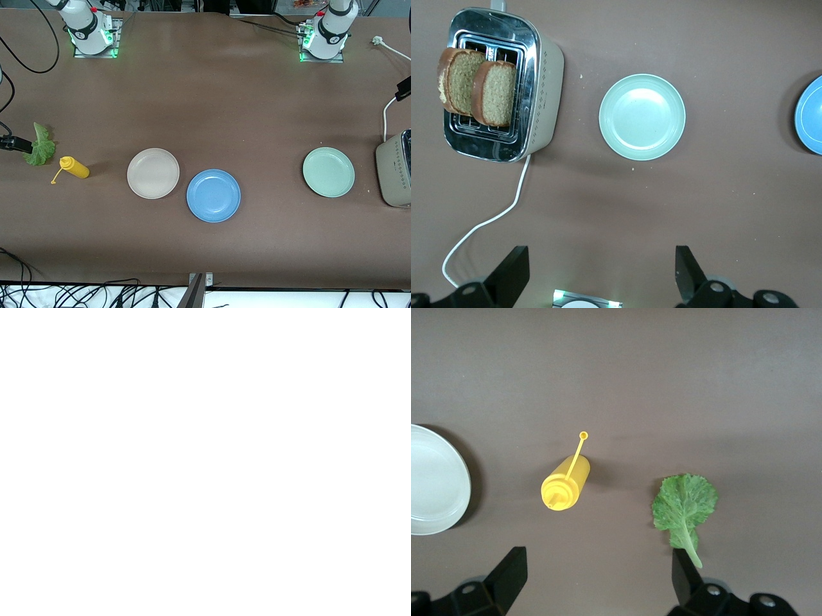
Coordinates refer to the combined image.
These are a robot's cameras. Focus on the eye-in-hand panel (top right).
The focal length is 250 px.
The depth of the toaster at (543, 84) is 0.447m.
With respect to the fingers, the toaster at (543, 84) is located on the left.
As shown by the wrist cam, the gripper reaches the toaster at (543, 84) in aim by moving up.
